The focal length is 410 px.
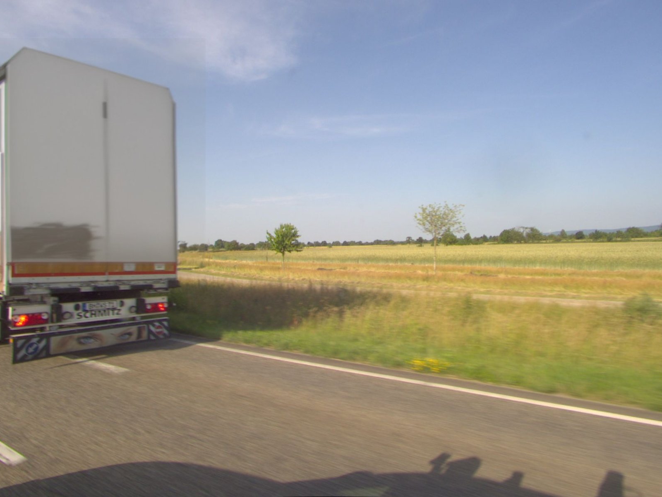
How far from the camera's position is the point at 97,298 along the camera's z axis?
761cm

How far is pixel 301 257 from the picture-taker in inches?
2579

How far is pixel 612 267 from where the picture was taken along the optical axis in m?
33.3

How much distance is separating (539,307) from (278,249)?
2815cm

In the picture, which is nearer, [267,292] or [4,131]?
[4,131]

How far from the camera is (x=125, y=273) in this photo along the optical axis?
6328mm

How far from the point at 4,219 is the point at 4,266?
1.96 ft

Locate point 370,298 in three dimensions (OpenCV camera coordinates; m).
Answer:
(1.19, 1.45, 12.12)

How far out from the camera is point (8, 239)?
5.18 metres

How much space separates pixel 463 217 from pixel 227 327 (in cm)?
1821

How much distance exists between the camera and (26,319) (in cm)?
592

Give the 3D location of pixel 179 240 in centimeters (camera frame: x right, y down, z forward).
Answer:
(-268, -14, 718)

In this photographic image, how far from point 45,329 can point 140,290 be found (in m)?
1.45

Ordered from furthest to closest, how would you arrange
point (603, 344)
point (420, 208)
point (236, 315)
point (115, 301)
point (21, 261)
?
point (420, 208) > point (236, 315) > point (603, 344) > point (115, 301) > point (21, 261)

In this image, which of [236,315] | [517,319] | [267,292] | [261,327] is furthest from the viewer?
[267,292]

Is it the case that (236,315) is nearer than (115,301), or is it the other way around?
(115,301)

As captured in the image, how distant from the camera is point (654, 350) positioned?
6.70m

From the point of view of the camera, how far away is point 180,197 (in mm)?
7207

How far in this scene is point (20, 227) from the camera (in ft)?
17.1

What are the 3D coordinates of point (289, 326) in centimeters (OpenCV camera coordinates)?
(-94, 172, 926)

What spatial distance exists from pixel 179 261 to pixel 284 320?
322 cm

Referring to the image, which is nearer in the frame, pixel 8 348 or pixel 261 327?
pixel 8 348

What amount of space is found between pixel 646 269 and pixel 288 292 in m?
31.3
